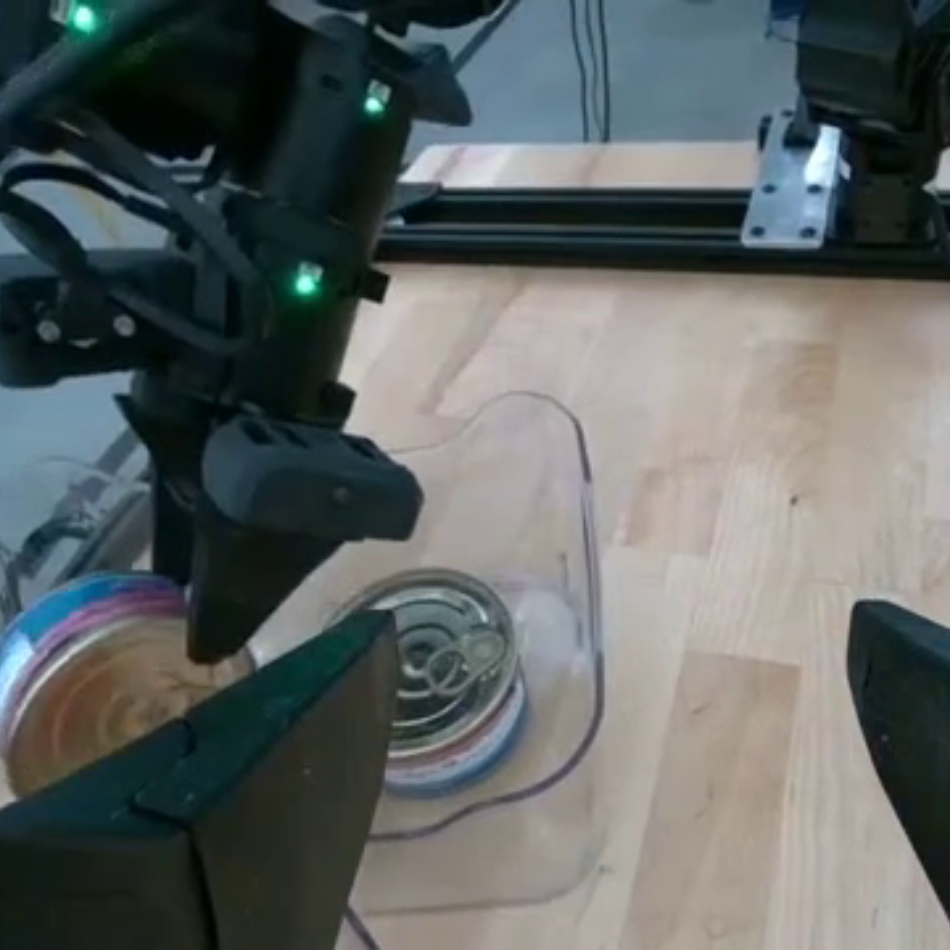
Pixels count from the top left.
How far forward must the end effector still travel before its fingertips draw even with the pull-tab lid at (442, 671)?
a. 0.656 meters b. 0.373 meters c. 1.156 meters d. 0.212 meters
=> d
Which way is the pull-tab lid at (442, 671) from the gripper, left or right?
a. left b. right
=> a
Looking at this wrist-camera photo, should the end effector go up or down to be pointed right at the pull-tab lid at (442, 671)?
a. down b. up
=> a
